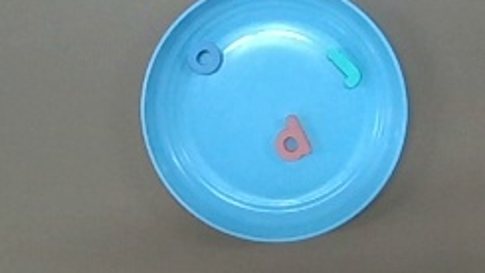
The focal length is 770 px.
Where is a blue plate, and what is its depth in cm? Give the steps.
Pixel: (272, 88)
Opposite edges: (141, 109), (406, 109)
Apparent span = 406 - 141 = 265 px
Real span ≈ 19.7 cm
Depth = focal length * real span / apparent span = 770 * 19.7 / 265 = 57.2 cm
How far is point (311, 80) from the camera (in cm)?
58.5
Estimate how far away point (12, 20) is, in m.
0.589
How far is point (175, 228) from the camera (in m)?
0.606
